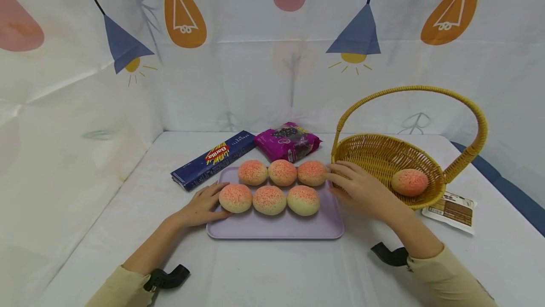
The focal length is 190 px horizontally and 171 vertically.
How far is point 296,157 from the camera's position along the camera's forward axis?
573 mm

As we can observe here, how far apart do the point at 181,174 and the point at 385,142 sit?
1.899 feet

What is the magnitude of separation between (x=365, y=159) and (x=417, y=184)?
16.2cm

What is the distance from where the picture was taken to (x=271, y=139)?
575 millimetres

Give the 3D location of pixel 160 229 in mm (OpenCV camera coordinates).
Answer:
(-222, 165, 388)

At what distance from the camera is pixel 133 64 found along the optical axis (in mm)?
506

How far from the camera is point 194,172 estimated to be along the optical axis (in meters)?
0.516

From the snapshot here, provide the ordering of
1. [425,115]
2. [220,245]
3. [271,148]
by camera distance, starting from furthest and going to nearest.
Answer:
[425,115]
[271,148]
[220,245]

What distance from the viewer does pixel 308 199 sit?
0.416m

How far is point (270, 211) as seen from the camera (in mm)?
424

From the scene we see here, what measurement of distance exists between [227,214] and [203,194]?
0.084 meters

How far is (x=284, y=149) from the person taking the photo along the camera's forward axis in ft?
1.762

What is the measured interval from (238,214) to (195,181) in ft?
0.507

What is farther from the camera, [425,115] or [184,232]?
[425,115]

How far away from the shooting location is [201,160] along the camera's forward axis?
55.2cm

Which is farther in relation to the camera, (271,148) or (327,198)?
(271,148)

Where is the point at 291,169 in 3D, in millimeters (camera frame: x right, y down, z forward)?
(46, 40, 480)

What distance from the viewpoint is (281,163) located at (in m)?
0.484

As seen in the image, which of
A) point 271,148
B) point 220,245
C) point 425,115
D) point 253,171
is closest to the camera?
point 220,245

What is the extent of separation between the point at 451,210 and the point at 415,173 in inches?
4.84

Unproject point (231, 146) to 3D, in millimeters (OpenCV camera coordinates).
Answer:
(-126, -26, 592)

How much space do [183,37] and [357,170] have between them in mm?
526

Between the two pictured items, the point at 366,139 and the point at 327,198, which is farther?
the point at 366,139
